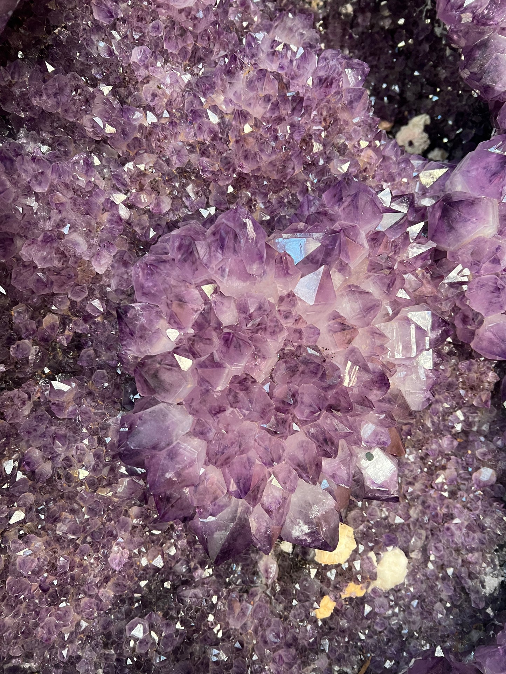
How wide should I open the fingers to get around the purple amethyst crystal at [278, 366] (m)?
0.155 meters
How much distance lies between the tan mineral inclusion at [340, 548] and the purple amethyst crystal at [278, 366], point to point (m)?
0.135 meters
What is the depth value of the purple amethyst crystal at [278, 366] (m)?
0.409 meters
Please tell me the depth of the tan mineral inclusion at [340, 548] as seen from the camera. In m, please.
0.483 meters
